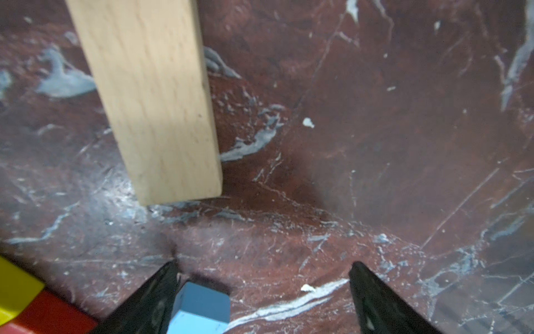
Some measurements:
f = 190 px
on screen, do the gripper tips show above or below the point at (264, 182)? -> In the image, the gripper tips are below the point at (264, 182).
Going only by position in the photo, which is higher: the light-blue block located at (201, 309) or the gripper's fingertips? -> In the photo, the gripper's fingertips appear higher than the light-blue block located at (201, 309).
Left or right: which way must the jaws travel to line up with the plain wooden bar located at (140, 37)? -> My answer: left.
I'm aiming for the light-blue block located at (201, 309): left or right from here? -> Left, I think.
